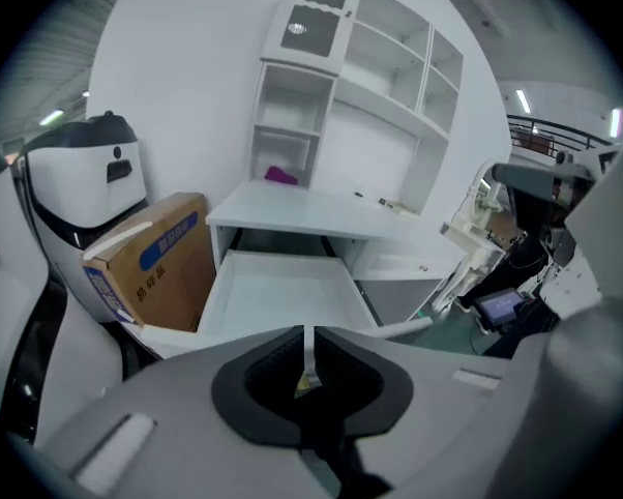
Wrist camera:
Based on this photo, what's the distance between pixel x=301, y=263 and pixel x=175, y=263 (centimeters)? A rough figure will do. 50 cm
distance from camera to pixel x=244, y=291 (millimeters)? 361 mm
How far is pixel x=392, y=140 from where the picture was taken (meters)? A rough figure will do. 0.78 m
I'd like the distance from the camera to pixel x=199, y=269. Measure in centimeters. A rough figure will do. 71 cm
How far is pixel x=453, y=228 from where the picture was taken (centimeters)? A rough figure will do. 118 cm
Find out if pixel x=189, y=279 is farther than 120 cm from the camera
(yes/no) no
